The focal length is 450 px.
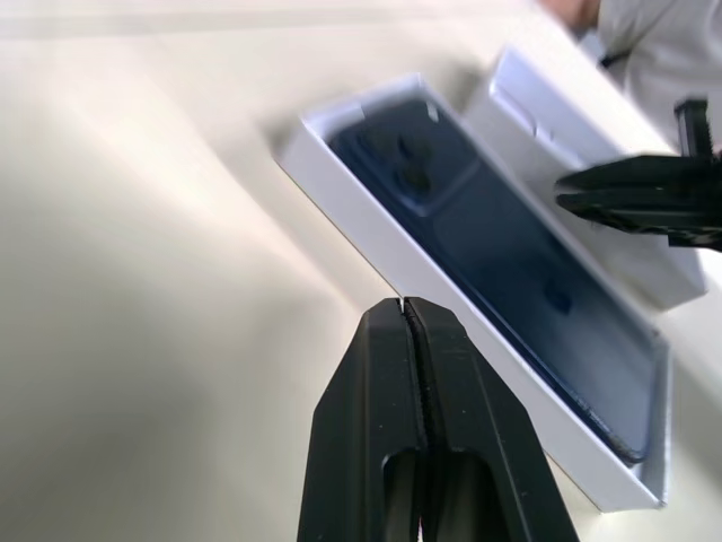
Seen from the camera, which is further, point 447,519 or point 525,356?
point 525,356

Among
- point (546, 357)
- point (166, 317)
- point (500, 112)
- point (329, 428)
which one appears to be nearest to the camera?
point (329, 428)

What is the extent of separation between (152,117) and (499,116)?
18.0 cm

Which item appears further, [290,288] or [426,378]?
[290,288]

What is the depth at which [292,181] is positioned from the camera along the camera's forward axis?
163 mm

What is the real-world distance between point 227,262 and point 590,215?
191 mm

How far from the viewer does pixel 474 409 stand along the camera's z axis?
0.201 ft

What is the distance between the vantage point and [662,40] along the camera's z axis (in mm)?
812

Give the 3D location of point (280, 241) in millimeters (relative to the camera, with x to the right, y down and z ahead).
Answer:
(-28, -10, 148)

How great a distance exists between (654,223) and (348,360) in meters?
0.21

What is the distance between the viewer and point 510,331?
14.9cm

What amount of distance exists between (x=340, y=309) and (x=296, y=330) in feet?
0.06

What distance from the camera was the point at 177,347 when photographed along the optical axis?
11.1cm

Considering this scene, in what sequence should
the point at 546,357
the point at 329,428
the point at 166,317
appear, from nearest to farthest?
the point at 329,428, the point at 166,317, the point at 546,357

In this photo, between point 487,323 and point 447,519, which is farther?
point 487,323

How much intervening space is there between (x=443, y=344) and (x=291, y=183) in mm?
108

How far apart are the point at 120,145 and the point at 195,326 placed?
0.212ft

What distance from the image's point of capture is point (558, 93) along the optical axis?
298 millimetres

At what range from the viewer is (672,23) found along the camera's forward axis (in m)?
0.80

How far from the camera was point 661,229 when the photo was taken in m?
0.22

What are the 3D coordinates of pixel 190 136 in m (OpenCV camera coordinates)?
(-0.059, -0.046, 0.150)

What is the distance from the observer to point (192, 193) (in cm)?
13.9

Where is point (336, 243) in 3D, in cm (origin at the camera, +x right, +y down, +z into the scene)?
(-0.9, -1.0, 15.9)
